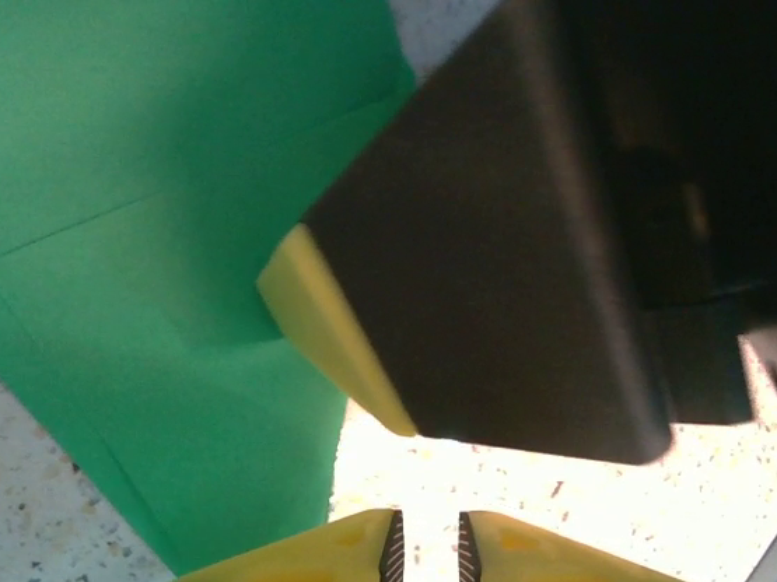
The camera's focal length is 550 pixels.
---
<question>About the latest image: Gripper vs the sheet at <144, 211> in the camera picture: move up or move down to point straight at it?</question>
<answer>Needs to go up.</answer>
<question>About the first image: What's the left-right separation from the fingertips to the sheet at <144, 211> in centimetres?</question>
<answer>Should be 5.0 centimeters left.</answer>
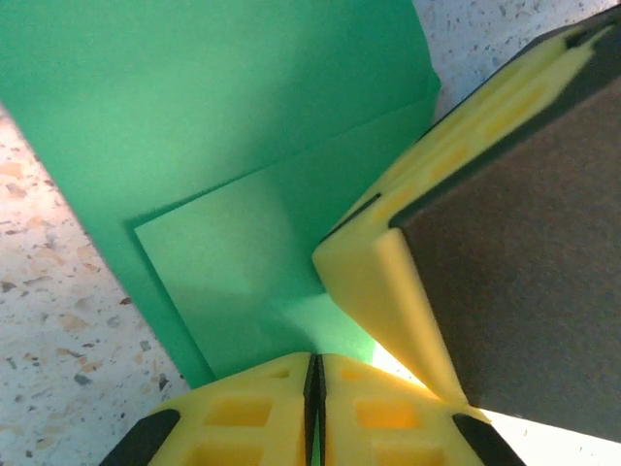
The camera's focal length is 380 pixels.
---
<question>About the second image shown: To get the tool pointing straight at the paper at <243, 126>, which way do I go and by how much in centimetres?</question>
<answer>Jog 1.7 centimeters left and 5.5 centimeters up.</answer>
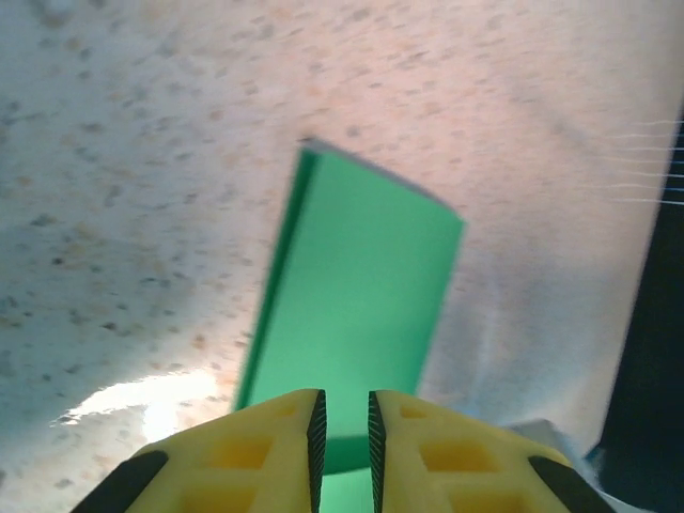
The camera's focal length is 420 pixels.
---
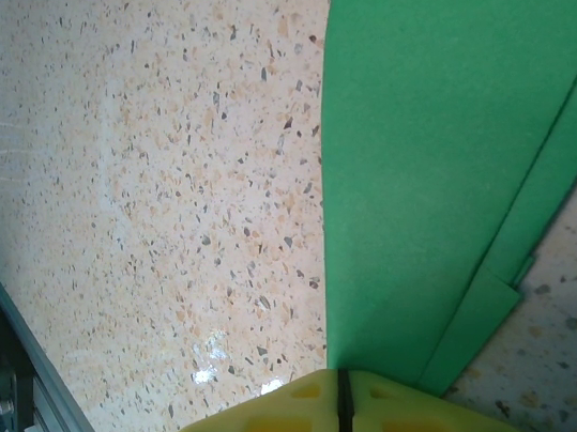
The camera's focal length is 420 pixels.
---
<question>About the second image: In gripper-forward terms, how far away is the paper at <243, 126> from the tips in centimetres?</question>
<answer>Roughly 2.0 centimeters ahead of the tips.</answer>
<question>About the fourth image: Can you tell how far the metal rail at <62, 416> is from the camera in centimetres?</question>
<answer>24.8 centimeters, roughly.</answer>
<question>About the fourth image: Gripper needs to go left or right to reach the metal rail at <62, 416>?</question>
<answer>That's left.</answer>
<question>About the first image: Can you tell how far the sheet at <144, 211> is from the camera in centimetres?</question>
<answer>Roughly 9.4 centimeters.</answer>
